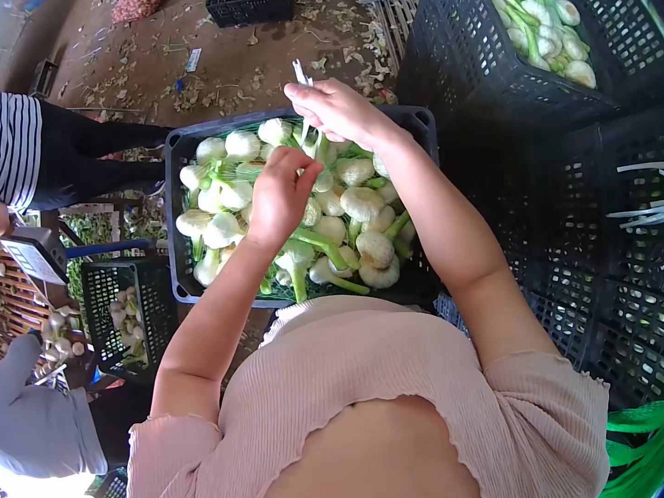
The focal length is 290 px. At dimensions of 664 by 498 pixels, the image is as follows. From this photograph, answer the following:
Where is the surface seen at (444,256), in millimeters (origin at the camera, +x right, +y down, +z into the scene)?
(122, 7, 291)

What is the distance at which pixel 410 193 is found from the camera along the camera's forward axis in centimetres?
28.6

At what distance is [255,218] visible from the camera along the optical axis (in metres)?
0.31

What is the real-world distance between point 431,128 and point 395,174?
0.17 metres

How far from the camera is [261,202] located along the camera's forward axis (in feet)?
0.99

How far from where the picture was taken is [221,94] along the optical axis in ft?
4.35

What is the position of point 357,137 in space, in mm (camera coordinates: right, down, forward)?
(27, -108, 262)

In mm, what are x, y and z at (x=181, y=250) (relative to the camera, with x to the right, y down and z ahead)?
(-255, 1, 441)

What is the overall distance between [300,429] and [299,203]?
225mm

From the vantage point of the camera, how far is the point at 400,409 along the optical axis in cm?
17.9

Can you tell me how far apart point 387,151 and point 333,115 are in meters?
0.06

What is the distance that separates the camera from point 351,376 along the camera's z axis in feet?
0.69

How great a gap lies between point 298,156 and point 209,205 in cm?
18.9

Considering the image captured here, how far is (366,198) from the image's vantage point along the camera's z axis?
39.4cm

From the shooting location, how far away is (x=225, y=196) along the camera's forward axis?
40.7 centimetres

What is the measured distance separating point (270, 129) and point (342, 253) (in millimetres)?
221

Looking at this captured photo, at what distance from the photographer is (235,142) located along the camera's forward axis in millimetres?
418
